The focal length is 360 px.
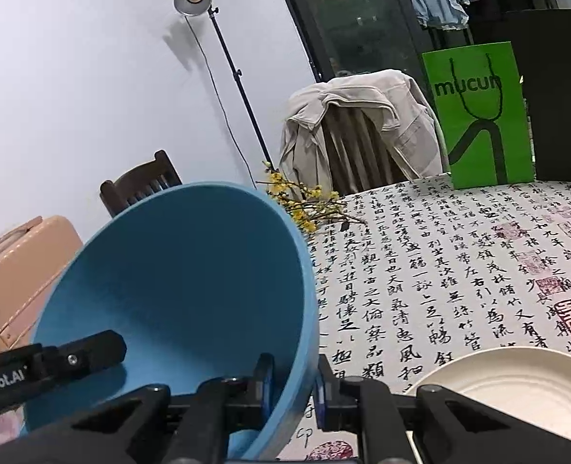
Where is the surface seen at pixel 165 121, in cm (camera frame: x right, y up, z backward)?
(-52.1, 49.4, -147.0)

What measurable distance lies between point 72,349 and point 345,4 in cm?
223.5

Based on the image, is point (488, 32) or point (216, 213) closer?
point (216, 213)

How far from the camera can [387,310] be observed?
41.0 centimetres

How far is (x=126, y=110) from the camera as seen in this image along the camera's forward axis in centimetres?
121.2

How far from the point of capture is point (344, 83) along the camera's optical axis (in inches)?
50.62

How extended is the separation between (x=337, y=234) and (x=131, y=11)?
150.8cm

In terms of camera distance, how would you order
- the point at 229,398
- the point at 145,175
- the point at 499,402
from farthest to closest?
the point at 145,175
the point at 499,402
the point at 229,398

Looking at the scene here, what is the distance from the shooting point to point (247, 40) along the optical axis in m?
1.739

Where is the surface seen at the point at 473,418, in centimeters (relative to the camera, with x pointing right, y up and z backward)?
(4.4, -4.2, -6.7)

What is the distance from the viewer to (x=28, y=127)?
75.9cm

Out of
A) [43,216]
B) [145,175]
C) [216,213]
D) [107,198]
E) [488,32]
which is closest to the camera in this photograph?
[216,213]

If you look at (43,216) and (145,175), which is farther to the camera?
(145,175)

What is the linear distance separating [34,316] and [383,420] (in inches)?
25.70

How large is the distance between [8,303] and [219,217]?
1.808 feet

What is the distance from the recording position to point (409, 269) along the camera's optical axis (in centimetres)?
47.3

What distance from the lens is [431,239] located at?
0.518m

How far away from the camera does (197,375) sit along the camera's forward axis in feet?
0.570

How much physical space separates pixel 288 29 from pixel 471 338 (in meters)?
1.956

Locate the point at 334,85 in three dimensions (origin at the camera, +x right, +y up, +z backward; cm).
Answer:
(18.5, 57.0, -129.7)

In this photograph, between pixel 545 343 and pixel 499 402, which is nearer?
pixel 499 402

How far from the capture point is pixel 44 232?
58.2 cm

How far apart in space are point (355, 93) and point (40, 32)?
1132mm
